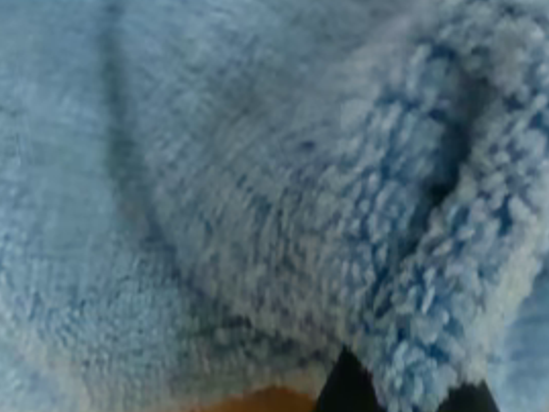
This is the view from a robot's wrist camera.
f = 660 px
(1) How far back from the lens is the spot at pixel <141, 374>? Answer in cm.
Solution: 12.9 centimetres or so.
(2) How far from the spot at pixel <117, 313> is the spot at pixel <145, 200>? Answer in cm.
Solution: Straight line: 2.1 centimetres.
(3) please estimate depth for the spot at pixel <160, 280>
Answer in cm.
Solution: Close to 12.8 centimetres.
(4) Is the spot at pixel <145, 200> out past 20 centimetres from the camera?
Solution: No.
